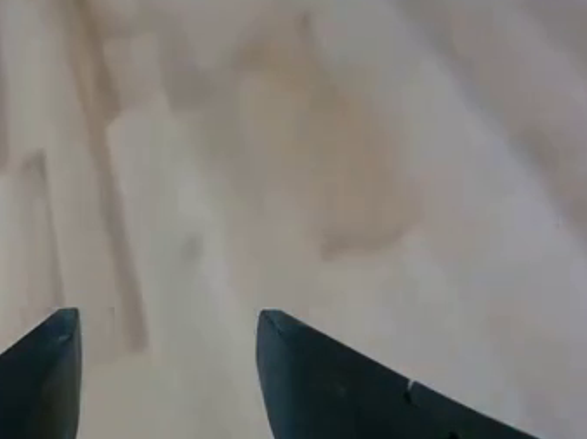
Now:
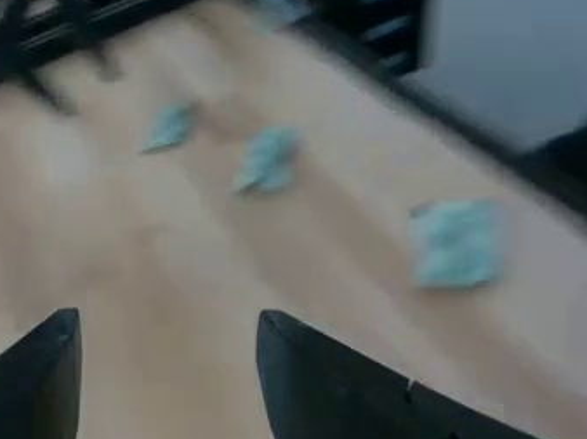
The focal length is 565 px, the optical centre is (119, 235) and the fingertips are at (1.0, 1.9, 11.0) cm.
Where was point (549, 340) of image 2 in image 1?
out of view
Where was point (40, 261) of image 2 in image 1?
[194, 49]
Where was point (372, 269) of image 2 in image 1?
[566, 39]
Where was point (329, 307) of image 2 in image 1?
[510, 90]
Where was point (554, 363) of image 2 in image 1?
out of view
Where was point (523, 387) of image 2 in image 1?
out of view
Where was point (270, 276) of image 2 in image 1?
[446, 57]
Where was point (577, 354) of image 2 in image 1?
out of view
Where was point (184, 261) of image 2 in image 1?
[351, 43]
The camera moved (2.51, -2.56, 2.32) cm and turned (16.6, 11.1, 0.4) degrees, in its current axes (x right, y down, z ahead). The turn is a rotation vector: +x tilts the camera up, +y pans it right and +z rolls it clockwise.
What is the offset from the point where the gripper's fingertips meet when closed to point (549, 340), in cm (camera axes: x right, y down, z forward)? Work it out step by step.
Match in image 1: out of view, so can't triangulate
Estimated depth: about 22.7 cm
Right of the camera: about 17.6 cm
Down from the camera: about 4.3 cm
From the fingertips = (right, down, depth) - fingertips = (17.6, 4.3, 22.7) - (1.0, 1.9, 11.0) = (16.6, 2.4, 11.7) cm
Between the fingers? no
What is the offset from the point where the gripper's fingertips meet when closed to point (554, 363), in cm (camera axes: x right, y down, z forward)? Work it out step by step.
Match in image 1: out of view, so can't triangulate
Estimated depth: about 22.0 cm
Right of the camera: about 17.2 cm
Down from the camera: about 5.1 cm
From the fingertips = (right, down, depth) - fingertips = (17.2, 5.1, 22.0) - (1.0, 1.9, 11.0) = (16.2, 3.2, 11.0) cm
Between the fingers? no
